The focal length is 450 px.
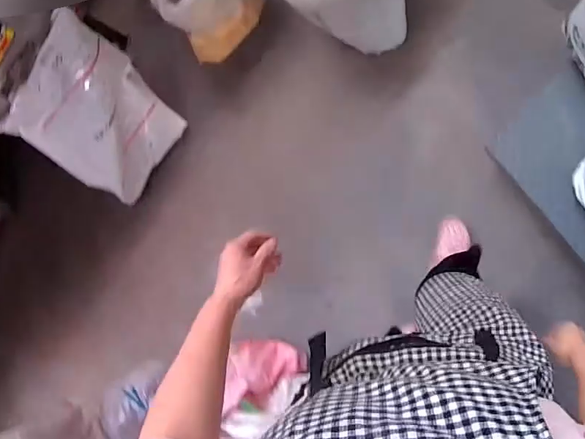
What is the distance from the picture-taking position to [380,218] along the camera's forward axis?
136.5 centimetres

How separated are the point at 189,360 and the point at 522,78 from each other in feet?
4.03

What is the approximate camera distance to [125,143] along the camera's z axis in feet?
4.89

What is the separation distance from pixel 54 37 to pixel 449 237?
1.30 metres

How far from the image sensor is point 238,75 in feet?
5.19

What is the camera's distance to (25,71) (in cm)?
108.0

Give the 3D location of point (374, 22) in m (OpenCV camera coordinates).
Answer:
(0.226, -0.564, 1.195)

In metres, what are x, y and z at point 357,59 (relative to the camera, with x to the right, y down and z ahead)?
(0.205, -0.523, 1.400)

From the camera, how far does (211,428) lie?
460 mm

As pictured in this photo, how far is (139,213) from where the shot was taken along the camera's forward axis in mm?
1656

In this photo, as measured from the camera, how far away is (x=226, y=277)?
0.56 m

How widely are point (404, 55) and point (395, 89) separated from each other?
143 millimetres

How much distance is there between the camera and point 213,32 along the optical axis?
1.47 metres

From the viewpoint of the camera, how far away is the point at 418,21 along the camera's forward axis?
144.0 centimetres

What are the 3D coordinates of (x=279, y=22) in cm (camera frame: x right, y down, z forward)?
(-6.5, -70.0, 151.6)
